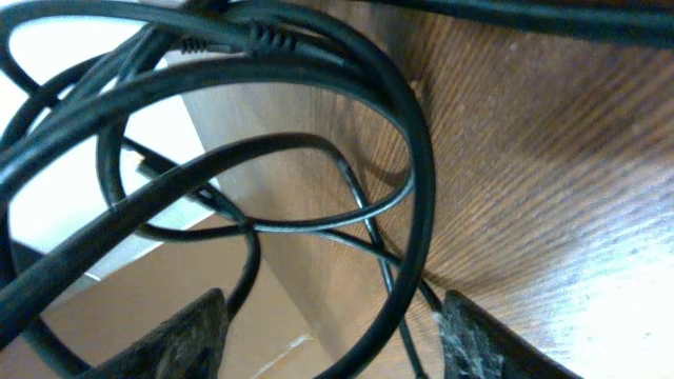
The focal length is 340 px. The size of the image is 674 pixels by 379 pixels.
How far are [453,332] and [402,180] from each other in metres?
0.072

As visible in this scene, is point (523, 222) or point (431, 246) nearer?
point (523, 222)

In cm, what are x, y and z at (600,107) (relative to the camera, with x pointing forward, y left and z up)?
(7.0, -5.5, 1.7)

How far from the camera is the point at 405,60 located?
0.357 feet

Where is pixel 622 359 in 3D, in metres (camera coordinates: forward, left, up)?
(0.099, -0.085, -0.050)

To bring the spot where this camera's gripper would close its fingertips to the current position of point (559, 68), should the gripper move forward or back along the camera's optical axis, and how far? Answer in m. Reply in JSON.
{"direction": "back", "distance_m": 0.022}

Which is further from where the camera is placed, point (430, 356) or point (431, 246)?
point (430, 356)

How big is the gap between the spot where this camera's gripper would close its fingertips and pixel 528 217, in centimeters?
6.4

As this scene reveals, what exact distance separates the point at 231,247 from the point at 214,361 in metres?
0.860

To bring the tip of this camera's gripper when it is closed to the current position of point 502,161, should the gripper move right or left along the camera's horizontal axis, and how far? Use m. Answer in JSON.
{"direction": "right", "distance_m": 0.049}

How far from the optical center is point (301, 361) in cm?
78.4

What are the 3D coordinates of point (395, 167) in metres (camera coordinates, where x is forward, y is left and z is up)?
(0.147, -0.026, 0.009)

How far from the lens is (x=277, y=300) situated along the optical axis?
2.772 feet

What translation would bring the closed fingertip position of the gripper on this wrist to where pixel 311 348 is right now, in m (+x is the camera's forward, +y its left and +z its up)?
(0.703, 0.054, -0.342)

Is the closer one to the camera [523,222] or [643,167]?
[643,167]

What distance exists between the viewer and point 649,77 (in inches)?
2.41

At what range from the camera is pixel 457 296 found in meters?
0.087

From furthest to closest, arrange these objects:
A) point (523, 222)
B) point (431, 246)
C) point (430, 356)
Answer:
1. point (430, 356)
2. point (431, 246)
3. point (523, 222)

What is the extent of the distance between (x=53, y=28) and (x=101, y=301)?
65.3cm

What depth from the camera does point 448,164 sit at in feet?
0.386

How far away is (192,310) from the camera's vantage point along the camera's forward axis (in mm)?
77

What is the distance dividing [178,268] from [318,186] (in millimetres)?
763

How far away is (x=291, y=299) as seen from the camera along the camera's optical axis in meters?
0.852

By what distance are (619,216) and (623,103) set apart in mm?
28

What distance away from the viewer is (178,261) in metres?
0.877

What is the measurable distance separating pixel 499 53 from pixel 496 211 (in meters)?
0.051

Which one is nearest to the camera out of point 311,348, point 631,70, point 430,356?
point 631,70
